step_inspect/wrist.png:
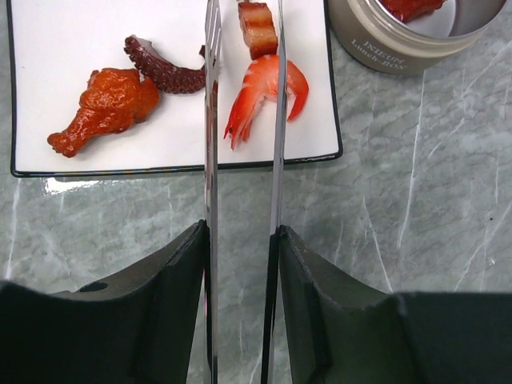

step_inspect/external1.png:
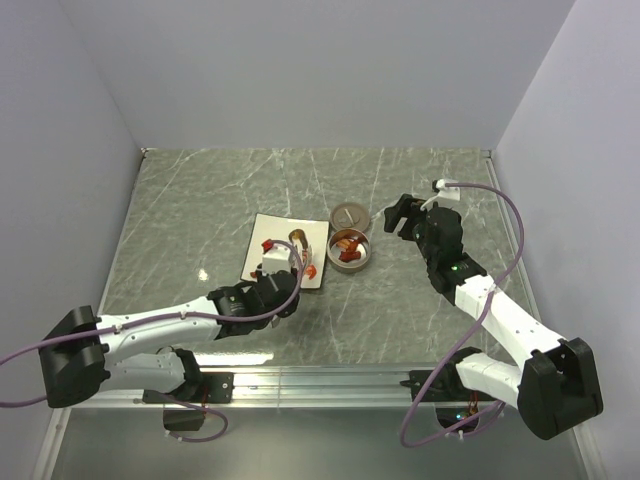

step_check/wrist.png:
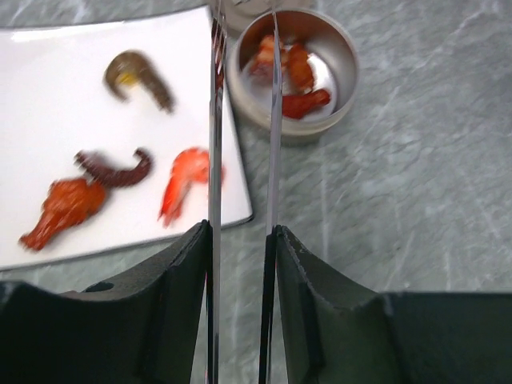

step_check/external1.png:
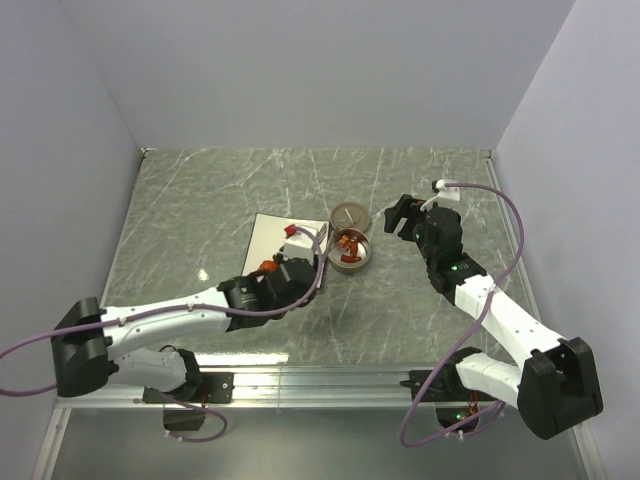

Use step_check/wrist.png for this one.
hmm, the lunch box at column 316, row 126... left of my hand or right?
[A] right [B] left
[A]
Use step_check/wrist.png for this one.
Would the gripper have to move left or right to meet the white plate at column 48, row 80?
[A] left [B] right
[A]
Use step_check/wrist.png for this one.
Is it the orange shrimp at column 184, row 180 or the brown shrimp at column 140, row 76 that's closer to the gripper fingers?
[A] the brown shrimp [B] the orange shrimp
[B]
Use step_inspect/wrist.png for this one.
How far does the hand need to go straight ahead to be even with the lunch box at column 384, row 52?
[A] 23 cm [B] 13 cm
[B]
